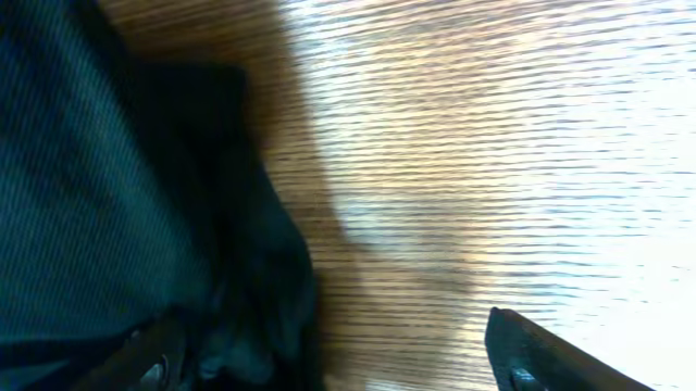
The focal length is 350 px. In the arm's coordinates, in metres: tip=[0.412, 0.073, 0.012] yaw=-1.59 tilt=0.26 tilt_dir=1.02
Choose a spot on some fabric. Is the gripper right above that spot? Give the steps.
Fabric: pixel (148, 229)
Going straight down, the gripper lands at: (360, 279)
Offset right in the image ≈ -0.043 m
Offset up in the image ≈ 0.029 m
Image right, in the arm's axes = (cos(yaw), sin(yaw)) = (cos(-1.59), sin(-1.59)) = (-0.019, -1.000)
Image up, in the arm's axes = (-sin(yaw), cos(yaw)) = (1.000, -0.019)
Move = offset right * image right + offset up * image up = -0.043 * (-0.019, -1.000) + 0.029 * (1.000, -0.019) = (0.030, 0.042) m
Goal = tip + move = (0.412, 0.073) + (0.030, 0.042) = (0.442, 0.115) m
Distance to move = sqrt(0.030^2 + 0.042^2) = 0.052 m
Lined up (within 0.02 m)? 0.052 >= 0.02, so no
